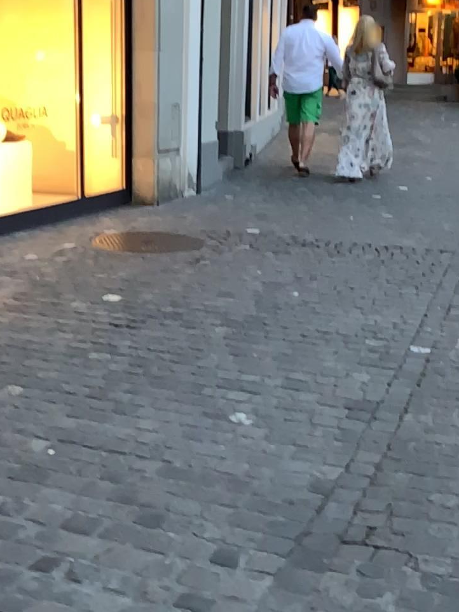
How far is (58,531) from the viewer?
9.43 feet

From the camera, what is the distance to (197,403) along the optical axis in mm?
3930

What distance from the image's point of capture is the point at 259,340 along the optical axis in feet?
15.5

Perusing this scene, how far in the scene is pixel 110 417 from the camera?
3.74 meters

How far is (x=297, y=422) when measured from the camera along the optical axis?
3.77 metres

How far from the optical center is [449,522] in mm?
2977

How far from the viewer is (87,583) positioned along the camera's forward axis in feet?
8.58
